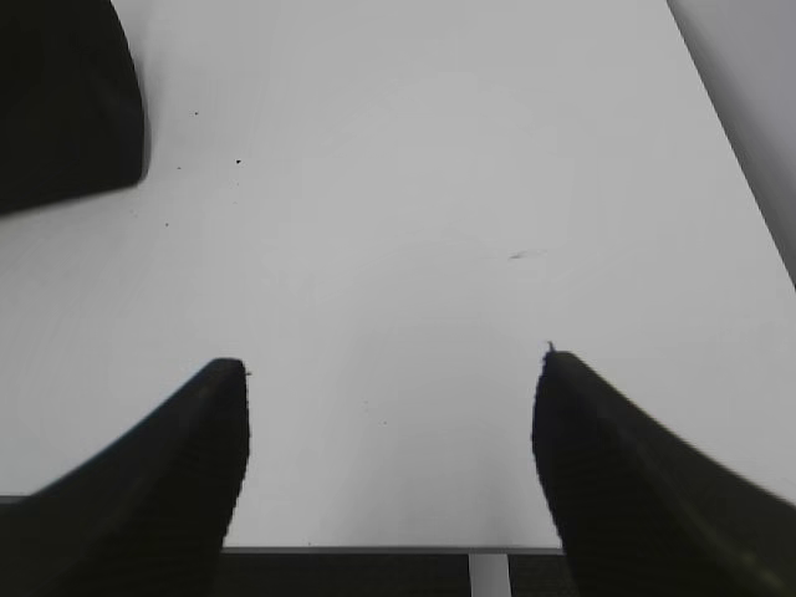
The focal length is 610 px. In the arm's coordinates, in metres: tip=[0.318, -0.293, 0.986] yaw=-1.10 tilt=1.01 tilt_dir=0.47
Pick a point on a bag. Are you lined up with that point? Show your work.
Bag: pixel (62, 101)
Spot straight below the gripper: (388, 571)
Offset right in the image ≈ -0.195 m
Offset up in the image ≈ 0.253 m
Image right, in the arm's axes = (cos(yaw), sin(yaw)) = (cos(-1.10), sin(-1.10)) = (0.454, -0.891)
Image up, in the arm's axes = (-sin(yaw), cos(yaw)) = (0.891, 0.454)
Move = offset right * image right + offset up * image up = -0.195 * (0.454, -0.891) + 0.253 * (0.891, 0.454) = (0.137, 0.289) m
New position = tip + move = (0.318, -0.293) + (0.137, 0.289) = (0.455, -0.004) m
Distance to move = sqrt(0.137^2 + 0.289^2) = 0.320 m
Lined up (within 0.02 m)? 0.320 >= 0.02, so no
